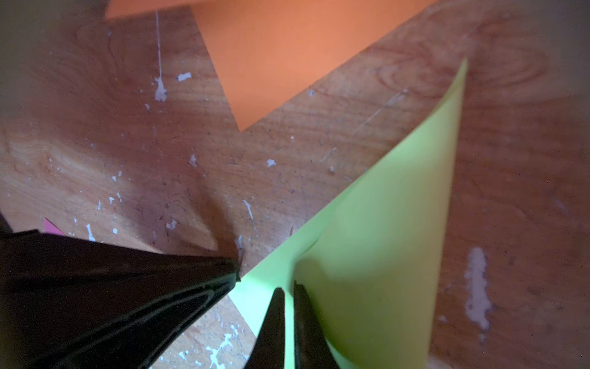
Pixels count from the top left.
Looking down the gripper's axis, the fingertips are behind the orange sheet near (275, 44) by 4.6 cm.
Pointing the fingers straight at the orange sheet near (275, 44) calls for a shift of 0.7 cm left and 9.8 cm up.
